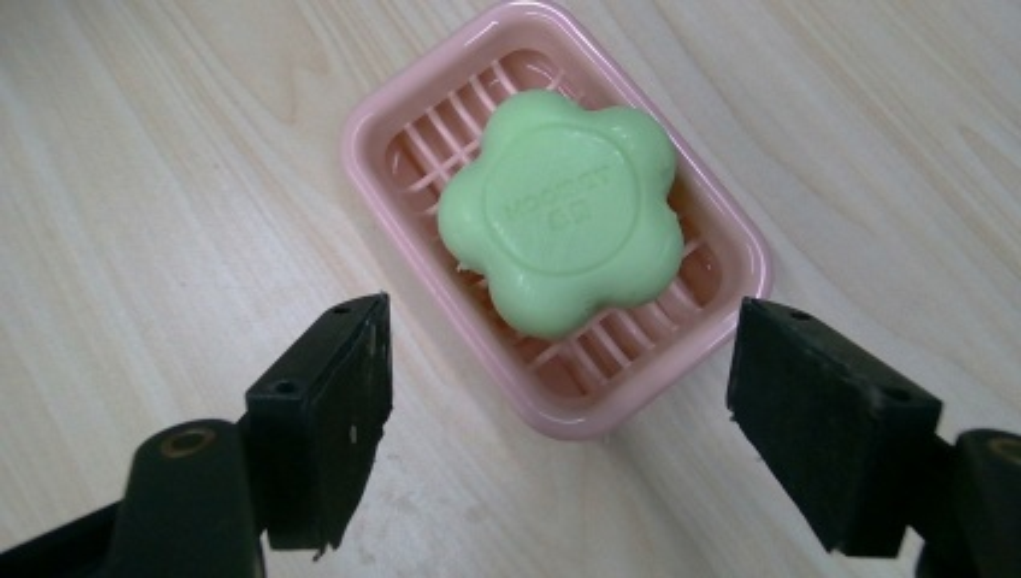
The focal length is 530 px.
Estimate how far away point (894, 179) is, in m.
0.173
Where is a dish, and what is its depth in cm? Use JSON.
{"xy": [398, 116], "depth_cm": 16.2}
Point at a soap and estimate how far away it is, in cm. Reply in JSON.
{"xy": [562, 215], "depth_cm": 12.8}
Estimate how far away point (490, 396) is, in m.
0.175
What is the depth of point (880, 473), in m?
0.065
